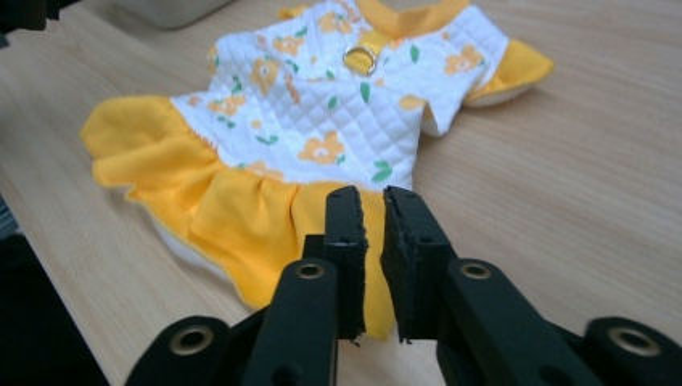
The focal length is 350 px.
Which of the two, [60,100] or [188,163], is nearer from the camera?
[188,163]

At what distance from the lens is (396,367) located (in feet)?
0.49

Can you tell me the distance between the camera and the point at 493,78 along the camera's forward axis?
0.755 feet

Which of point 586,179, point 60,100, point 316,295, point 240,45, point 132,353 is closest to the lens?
point 316,295

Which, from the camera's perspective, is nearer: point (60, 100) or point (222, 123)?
point (222, 123)

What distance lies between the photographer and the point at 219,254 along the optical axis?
0.593ft

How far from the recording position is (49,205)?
9.43 inches

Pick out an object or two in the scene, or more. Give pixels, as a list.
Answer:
- small metal ring (359, 57)

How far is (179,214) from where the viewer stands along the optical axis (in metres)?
0.20

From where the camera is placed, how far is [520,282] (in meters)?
0.17

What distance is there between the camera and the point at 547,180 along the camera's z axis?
0.20 metres

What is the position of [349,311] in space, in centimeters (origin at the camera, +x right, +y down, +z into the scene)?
(0.2, 2.6, 7.5)

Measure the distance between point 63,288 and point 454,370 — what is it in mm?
223

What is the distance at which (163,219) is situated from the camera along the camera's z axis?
19.2 cm

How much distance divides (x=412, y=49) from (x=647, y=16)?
19.7 cm

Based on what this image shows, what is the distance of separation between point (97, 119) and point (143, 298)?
5.05 inches

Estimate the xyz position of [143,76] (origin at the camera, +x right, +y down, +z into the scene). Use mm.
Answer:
(-186, -110, 329)

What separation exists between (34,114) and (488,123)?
38.3 cm
